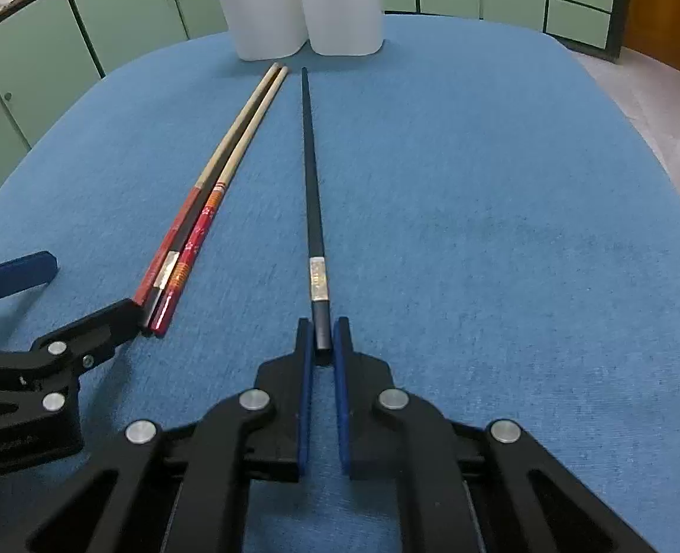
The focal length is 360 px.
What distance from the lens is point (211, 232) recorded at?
0.558ft

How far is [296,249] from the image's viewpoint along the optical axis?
0.16 m

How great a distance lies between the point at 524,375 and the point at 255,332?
0.335ft

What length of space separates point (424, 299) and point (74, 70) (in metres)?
1.52

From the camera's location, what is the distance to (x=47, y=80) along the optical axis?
0.84 metres

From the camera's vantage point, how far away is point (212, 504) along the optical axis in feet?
0.16

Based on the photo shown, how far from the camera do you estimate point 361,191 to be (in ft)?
0.57

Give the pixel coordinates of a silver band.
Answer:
[319,280]

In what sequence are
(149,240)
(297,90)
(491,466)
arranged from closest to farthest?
(491,466), (149,240), (297,90)

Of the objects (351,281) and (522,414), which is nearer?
(522,414)

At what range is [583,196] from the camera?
157mm

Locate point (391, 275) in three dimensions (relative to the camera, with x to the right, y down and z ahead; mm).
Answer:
(21, 0, 145)

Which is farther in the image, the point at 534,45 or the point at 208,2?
the point at 208,2

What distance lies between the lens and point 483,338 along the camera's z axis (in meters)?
0.12

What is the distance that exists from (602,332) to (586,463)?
53 mm

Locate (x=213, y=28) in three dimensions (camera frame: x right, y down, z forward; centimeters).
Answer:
(-63.7, -125.5, 144.7)

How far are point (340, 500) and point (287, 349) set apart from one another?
0.06m

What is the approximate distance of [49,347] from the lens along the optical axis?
93 millimetres
